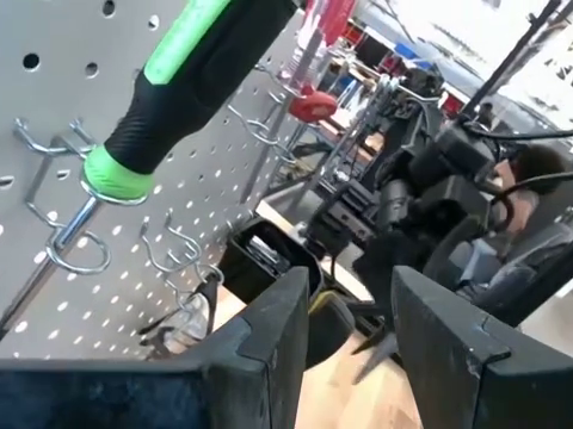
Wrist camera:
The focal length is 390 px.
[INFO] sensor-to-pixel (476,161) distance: 34.7cm
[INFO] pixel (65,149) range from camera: 17.3cm
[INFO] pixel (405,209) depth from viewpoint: 35.0cm
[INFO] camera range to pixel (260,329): 6.9cm
